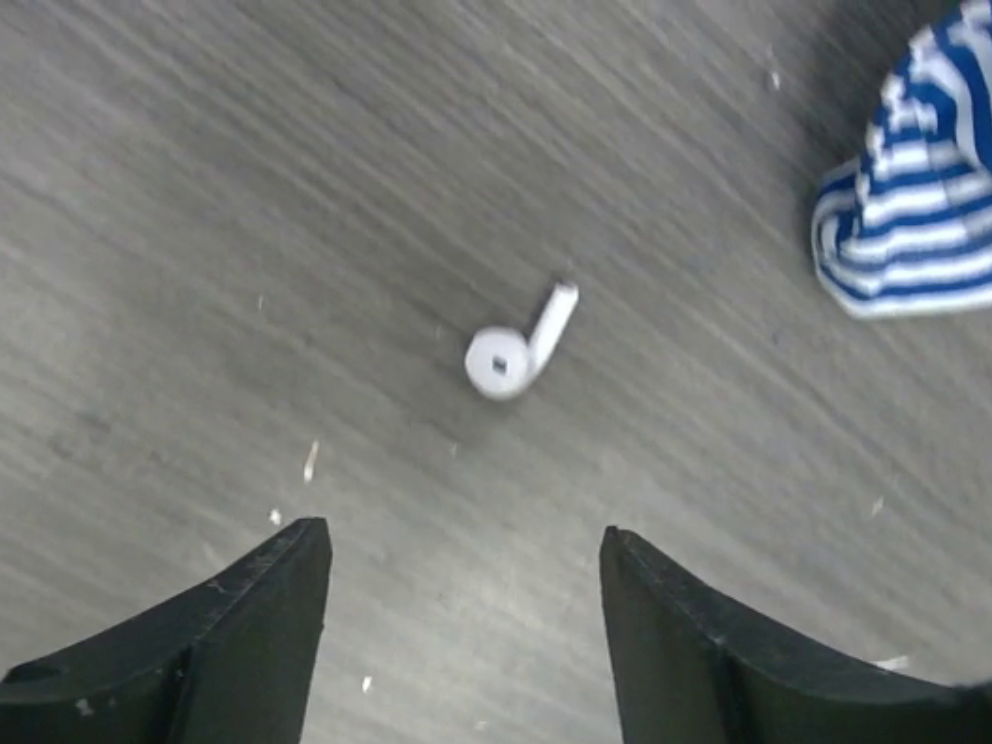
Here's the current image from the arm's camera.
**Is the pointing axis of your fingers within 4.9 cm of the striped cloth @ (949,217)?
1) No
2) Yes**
1

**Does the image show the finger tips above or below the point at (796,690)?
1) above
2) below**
1

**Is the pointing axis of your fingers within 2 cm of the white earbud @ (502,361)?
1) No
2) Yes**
2

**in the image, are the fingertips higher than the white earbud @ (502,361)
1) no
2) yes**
1

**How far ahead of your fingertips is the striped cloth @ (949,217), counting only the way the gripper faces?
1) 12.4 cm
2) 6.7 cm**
2

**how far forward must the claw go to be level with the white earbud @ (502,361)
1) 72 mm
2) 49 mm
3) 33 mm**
2

